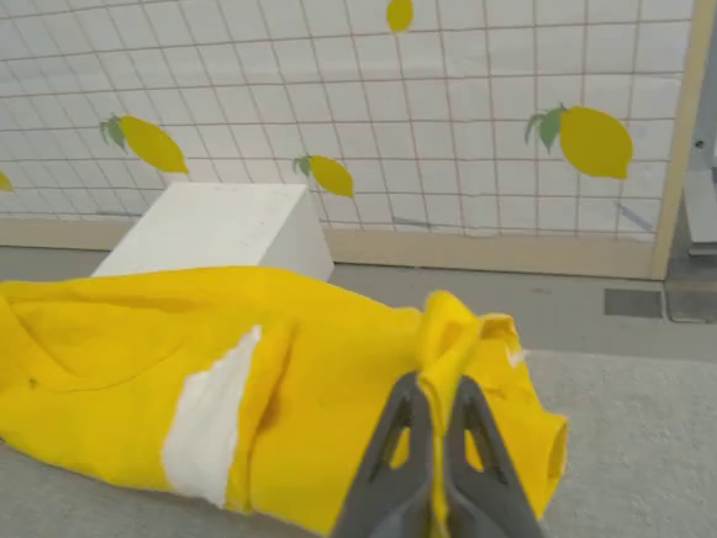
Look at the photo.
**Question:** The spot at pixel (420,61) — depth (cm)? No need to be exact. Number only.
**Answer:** 69

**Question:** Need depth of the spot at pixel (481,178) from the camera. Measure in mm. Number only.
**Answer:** 764

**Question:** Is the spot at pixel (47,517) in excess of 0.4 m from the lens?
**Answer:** no

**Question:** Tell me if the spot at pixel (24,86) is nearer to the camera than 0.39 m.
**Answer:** no

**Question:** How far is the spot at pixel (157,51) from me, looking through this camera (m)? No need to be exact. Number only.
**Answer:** 0.79

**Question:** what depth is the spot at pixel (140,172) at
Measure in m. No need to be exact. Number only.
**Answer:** 0.95

